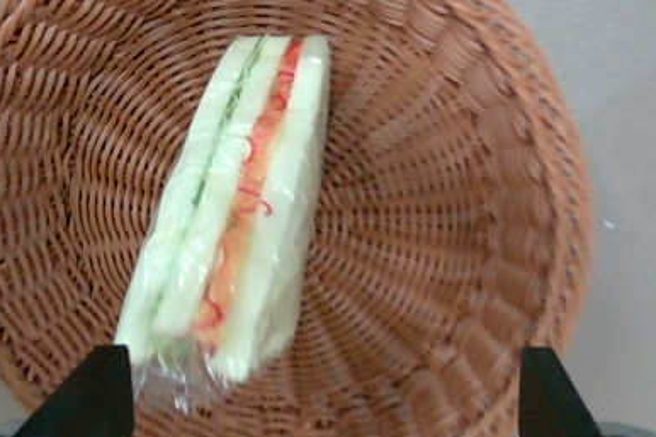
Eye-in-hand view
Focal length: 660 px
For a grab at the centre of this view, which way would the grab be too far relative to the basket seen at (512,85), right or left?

left

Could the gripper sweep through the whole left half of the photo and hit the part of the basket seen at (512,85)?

no

